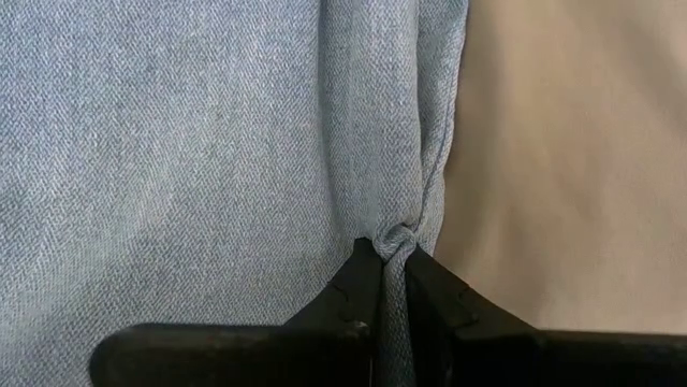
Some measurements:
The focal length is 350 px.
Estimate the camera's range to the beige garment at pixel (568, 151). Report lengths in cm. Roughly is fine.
13cm.
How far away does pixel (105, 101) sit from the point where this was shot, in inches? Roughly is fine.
4in.
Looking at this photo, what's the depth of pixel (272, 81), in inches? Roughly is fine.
5in.
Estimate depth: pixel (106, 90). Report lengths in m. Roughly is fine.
0.11m.
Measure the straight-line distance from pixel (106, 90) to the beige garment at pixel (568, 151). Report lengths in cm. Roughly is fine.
16cm.
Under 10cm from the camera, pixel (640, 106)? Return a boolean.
False
